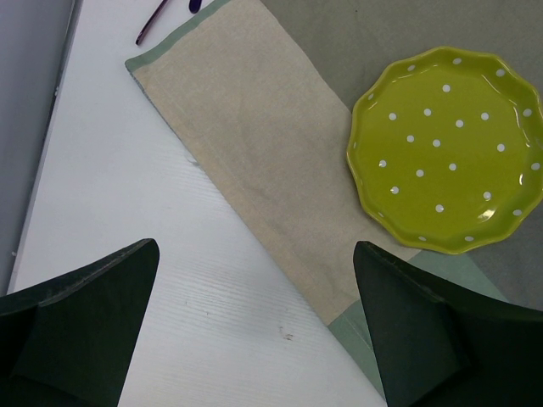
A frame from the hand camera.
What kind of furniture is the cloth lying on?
Table
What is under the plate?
A cloth
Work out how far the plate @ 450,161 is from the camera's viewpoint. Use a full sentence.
Seen from the camera, the plate @ 450,161 lies at a depth of 12.8 in.
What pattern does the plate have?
It has white polka dots.
